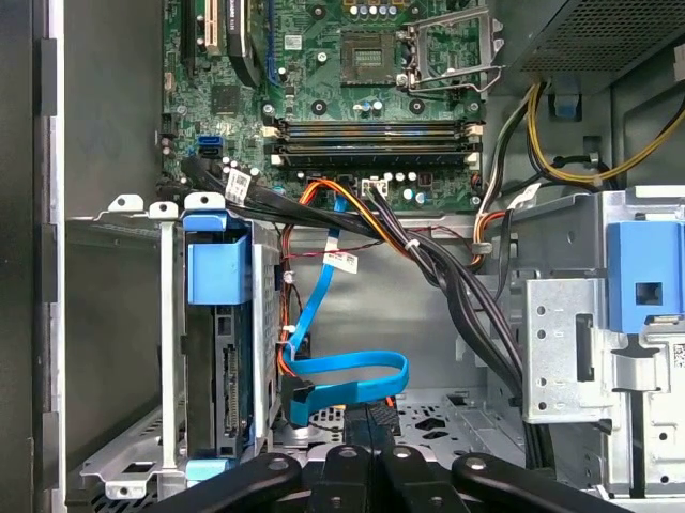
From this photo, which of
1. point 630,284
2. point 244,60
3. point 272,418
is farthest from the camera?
point 244,60

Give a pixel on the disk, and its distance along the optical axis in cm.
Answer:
(230, 375), 18.7 cm

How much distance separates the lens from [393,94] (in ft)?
1.07

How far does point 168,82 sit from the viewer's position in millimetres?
320

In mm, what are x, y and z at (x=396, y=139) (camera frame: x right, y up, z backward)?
(41, 92, -314)

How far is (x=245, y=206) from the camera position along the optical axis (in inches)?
10.26

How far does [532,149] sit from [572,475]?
0.21 m

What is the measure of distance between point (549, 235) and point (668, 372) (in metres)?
0.08

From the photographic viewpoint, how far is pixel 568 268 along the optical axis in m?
0.21

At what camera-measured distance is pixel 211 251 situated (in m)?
0.18

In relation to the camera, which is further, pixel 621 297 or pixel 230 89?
pixel 230 89

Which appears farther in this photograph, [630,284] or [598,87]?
[598,87]

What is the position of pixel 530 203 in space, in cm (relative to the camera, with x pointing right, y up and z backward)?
(11.1, 3.5, -24.8)

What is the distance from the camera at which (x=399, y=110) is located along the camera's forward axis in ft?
1.07

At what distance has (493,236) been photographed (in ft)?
0.98

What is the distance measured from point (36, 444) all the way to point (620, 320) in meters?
0.24

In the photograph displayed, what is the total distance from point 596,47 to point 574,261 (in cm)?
15.8

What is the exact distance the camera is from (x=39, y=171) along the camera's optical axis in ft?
0.55
